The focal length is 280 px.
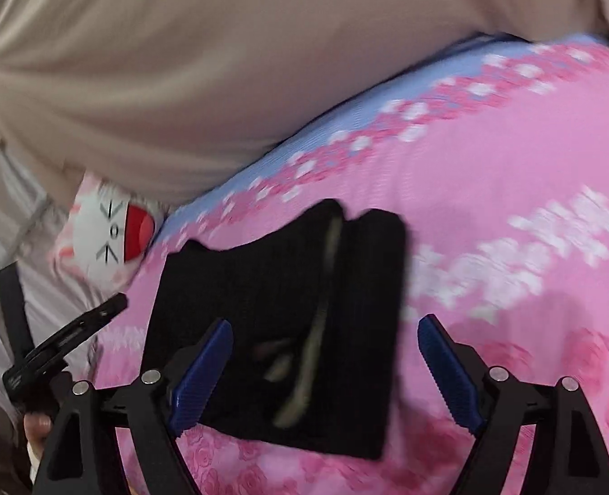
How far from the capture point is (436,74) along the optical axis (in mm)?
337

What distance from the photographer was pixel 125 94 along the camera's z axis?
39.7cm

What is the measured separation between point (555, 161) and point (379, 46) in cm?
30.4

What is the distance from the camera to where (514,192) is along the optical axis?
166 mm

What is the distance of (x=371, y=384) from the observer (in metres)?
0.150

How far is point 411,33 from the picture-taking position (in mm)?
300

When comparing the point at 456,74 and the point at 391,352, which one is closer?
the point at 391,352

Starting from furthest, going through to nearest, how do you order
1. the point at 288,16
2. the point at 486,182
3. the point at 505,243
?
the point at 288,16
the point at 486,182
the point at 505,243

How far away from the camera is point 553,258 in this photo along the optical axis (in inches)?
4.75

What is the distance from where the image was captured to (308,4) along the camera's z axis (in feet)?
0.878

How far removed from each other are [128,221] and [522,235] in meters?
0.920

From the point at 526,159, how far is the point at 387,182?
0.469 ft

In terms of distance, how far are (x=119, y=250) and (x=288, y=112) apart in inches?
25.92

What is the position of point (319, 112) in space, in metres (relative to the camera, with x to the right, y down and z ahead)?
(0.024, -0.247, 0.468)

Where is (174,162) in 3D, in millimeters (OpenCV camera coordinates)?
(-315, -201, 599)

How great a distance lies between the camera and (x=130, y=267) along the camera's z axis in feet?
2.494

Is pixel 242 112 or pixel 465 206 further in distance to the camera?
pixel 242 112

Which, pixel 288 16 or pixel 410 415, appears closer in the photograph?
pixel 410 415

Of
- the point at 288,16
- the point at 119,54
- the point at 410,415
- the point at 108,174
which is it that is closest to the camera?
the point at 410,415

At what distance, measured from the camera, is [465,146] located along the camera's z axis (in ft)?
0.751

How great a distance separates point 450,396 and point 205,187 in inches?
28.14

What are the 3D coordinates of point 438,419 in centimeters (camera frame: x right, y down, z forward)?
(7.1, 9.4, 11.7)

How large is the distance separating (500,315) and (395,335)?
0.069 meters
